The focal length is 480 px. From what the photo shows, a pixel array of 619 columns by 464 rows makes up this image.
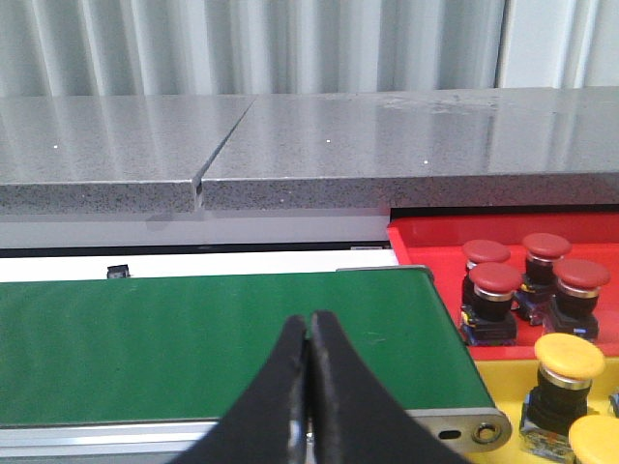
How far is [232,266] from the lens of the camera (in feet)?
1.78

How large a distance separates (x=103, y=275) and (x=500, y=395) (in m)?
0.41

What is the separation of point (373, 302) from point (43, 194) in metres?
0.40

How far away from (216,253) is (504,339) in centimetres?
33.8

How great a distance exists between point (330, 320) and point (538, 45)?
112.1cm

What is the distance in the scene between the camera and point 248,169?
0.56 metres

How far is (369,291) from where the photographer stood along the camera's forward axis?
362 mm

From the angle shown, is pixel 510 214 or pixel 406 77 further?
pixel 406 77

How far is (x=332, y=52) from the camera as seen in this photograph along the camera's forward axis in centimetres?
110.2

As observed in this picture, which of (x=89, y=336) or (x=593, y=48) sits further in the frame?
(x=593, y=48)

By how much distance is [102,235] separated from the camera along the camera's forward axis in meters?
0.57

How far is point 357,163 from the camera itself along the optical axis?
0.57 meters

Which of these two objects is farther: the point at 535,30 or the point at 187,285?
the point at 535,30

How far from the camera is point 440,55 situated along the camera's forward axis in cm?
106.7

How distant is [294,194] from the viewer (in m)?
0.54

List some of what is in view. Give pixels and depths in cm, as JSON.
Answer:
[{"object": "red tray", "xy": [416, 232], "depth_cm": 56.1}, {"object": "yellow tray", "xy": [498, 386], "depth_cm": 34.5}]

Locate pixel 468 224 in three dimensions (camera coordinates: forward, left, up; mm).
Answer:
(556, -189, -5)

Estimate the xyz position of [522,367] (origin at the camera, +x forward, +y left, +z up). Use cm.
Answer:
(34.3, -15.5, -10.5)
